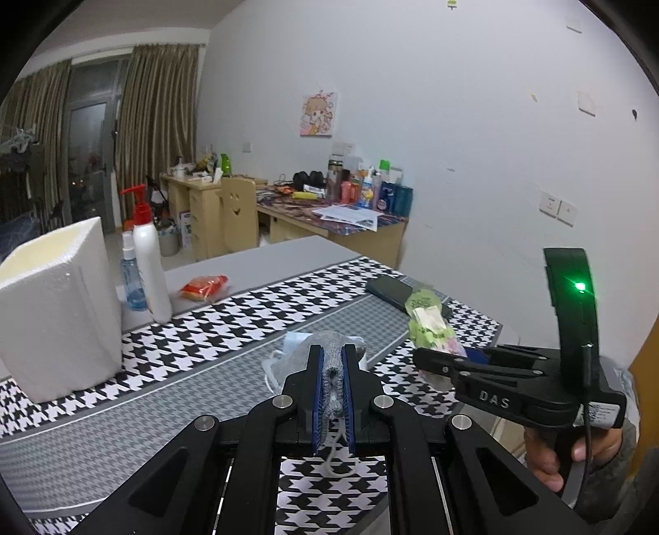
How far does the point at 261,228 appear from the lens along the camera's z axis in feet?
3.689

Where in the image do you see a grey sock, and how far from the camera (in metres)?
(334, 370), 0.113 metres

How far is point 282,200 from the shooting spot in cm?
112.1

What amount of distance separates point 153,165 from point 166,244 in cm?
159.4

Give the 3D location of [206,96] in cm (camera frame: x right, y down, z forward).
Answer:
(-163.6, -250.3, 232.8)

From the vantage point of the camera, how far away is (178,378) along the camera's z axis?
0.796 feet

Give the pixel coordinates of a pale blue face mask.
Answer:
(294,341)

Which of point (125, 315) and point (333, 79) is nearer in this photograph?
point (125, 315)

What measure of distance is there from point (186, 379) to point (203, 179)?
1.889 meters

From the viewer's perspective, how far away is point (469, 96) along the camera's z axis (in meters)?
0.771

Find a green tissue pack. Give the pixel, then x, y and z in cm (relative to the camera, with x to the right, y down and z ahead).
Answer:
(426, 326), at (8.6, 3.6, 21.6)

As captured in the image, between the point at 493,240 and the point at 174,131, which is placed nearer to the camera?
the point at 493,240

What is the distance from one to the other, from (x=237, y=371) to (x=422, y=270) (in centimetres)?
112.7

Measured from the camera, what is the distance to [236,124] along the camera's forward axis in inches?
79.49

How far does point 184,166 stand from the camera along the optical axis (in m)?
2.266

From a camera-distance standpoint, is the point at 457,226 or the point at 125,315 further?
the point at 457,226

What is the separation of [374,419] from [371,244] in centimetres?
97.2

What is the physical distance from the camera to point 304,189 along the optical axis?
1.250 metres

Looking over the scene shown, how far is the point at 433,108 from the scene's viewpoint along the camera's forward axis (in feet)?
2.970

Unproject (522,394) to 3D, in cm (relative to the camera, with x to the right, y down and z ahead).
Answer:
(10.2, 5.8, 9.8)
